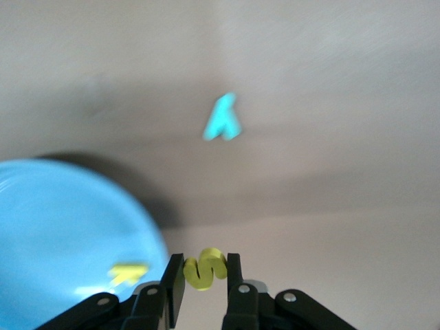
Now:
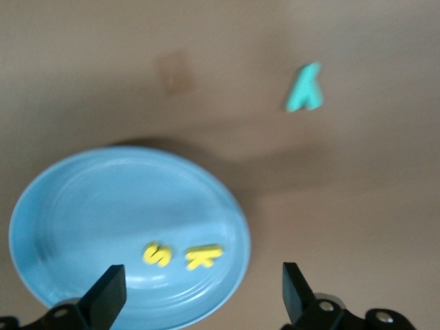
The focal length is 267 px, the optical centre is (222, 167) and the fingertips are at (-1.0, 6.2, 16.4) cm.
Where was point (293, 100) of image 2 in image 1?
[208, 128]
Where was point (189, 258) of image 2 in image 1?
[114, 273]
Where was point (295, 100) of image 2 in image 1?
[210, 128]
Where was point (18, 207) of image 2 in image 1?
out of view
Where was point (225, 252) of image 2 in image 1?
[149, 270]
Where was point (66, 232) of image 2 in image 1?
out of view
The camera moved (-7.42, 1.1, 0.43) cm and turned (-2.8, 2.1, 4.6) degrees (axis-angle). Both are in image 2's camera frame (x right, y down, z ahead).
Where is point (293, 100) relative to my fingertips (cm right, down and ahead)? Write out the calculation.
Match in image 1: (208, 128)
Lens distortion: small
Without the rotation = (208, 128) rotated by (2.8, -2.1, -4.6) degrees = (194, 116)
Shift in x = 194 - 293 = -99 px
Pixels from centre = 194 - 222 = -28 px
Depth = (focal length * move right - pixels from centre * move ahead) / shift = (267 * (-7.42) - (-28) * 0.43) / (-99) = (-1981.14 - (-12.04)) / (-99) = -1969.1 / (-99) = 19.9 cm
Right of the camera = (x - centre x) * depth / focal length = (293 - 222) * 19.9 / 267 = 5.3 cm
Down from the camera = (y - centre y) * depth / focal length = (100 - 167) * 19.9 / 267 = -5.0 cm
Offset = (right, down, depth) - fingertips = (5.3, -5.0, 19.9) - (-1.0, 6.2, 16.4) = (6.3, -11.2, 3.5) cm
Between the fingers? no
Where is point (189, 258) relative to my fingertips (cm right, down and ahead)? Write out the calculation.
Match in image 1: (114, 273)
Lens distortion: small
Without the rotation = (114, 273) rotated by (2.8, -2.1, -4.6) degrees = (113, 268)
Shift in x = 113 - 189 = -76 px
Pixels from centre = 113 - 222 = -109 px
Depth = (focal length * move right - pixels from centre * move ahead) / shift = (267 * (-7.42) - (-109) * 0.43) / (-76) = (-1981.14 - (-46.87)) / (-76) = -1934.27 / (-76) = 25.5 cm
Right of the camera = (x - centre x) * depth / focal length = (189 - 222) * 25.5 / 267 = -3.2 cm
Down from the camera = (y - centre y) * depth / focal length = (258 - 167) * 25.5 / 267 = 8.7 cm
Offset = (right, down, depth) - fingertips = (-3.2, 8.7, 25.5) - (-1.0, 6.2, 16.4) = (-2.2, 2.5, 9.1) cm
Between the fingers? no
